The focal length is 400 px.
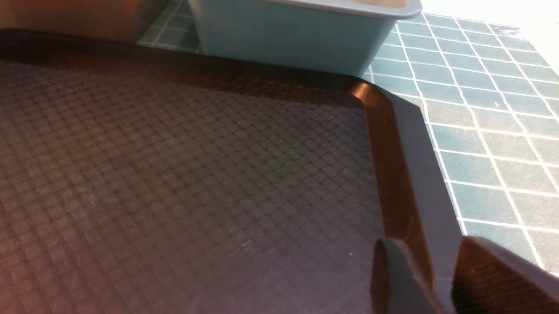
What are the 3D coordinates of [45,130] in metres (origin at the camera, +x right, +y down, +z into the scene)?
(-0.187, -0.026, 0.307)

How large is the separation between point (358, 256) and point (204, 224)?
0.336 feet

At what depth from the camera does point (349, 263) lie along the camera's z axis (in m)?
0.25

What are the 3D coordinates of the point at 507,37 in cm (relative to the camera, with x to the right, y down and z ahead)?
(31.0, -17.9, 56.1)

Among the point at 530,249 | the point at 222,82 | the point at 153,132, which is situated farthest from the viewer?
the point at 222,82

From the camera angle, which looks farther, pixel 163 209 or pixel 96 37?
pixel 96 37

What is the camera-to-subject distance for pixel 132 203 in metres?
0.27

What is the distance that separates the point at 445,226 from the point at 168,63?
11.62 inches

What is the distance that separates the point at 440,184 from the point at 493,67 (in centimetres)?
29.1

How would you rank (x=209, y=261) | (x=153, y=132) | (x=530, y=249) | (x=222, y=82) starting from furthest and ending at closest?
(x=222, y=82) > (x=153, y=132) > (x=530, y=249) > (x=209, y=261)

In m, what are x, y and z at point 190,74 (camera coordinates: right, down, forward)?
(-0.095, -0.088, 0.389)

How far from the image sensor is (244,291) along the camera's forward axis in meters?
0.23

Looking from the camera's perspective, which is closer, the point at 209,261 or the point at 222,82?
the point at 209,261

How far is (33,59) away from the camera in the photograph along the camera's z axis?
1.225ft

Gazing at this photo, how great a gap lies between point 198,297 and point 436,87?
13.46 inches

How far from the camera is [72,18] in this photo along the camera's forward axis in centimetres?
37.9

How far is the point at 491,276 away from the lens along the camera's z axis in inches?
3.79

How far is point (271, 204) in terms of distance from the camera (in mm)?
280

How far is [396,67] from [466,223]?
226mm

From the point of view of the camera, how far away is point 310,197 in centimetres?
29.0

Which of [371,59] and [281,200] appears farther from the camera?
[371,59]

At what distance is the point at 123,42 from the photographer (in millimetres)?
401

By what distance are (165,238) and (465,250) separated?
188 millimetres
